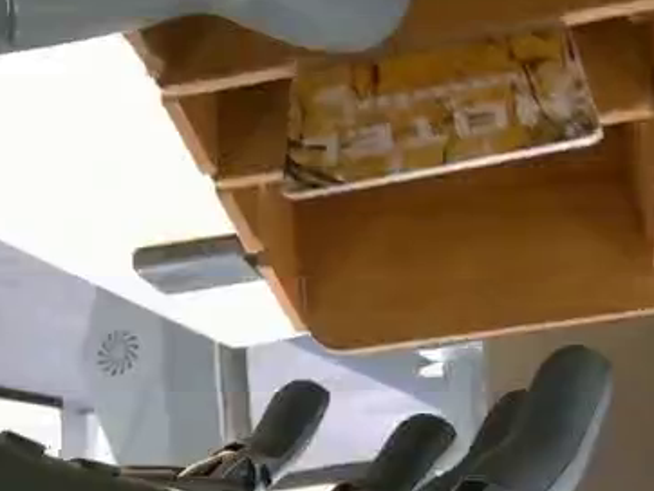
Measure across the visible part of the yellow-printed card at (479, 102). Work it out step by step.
Physical span ~ 5.4 cm
Opposite edges: (288, 134), (587, 85)
Apparent span = sqrt((587 - 288)**2 + (134 - 85)**2) = 303 px
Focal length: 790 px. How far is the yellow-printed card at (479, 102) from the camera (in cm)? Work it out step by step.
Depth = focal length * physical span / apparent span = 790 * 5.4 / 303 = 14.1 cm
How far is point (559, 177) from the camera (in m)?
0.22
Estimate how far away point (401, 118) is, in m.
0.14
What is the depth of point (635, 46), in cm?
17.1
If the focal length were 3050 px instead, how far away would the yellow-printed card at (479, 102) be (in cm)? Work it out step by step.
Depth = focal length * physical span / apparent span = 3050 * 5.4 / 303 = 54.4 cm
